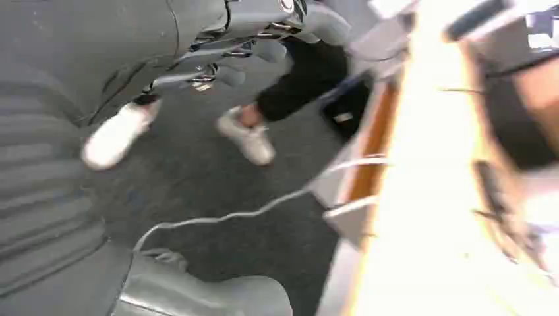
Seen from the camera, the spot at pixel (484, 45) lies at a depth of 1.22m.
